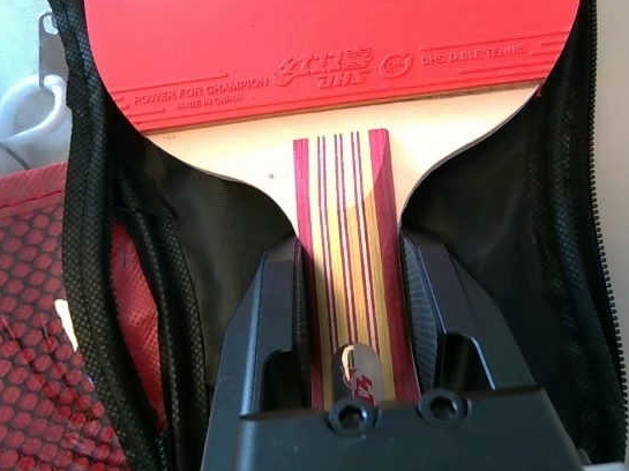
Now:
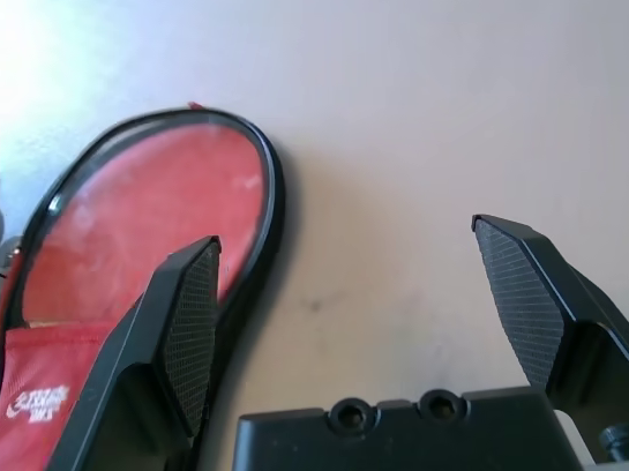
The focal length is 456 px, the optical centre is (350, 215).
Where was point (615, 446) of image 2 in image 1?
on the gripper
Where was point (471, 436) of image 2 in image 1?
on the gripper
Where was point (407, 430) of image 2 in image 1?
on the gripper
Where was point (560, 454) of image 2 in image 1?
on the gripper
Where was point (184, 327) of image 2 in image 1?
on the gripper
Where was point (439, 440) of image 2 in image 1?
on the gripper
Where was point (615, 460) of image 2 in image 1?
on the gripper
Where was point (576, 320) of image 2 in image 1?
on the gripper
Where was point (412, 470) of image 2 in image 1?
on the gripper
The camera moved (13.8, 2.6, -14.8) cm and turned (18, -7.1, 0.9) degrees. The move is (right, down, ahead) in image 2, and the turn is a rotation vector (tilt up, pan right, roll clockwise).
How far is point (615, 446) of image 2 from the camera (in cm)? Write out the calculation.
Match in image 1: it moves with the camera, so can't triangulate
Depth: about 6.8 cm
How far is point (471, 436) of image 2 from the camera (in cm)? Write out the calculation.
Match in image 1: it moves with the camera, so can't triangulate
Depth: about 6.0 cm
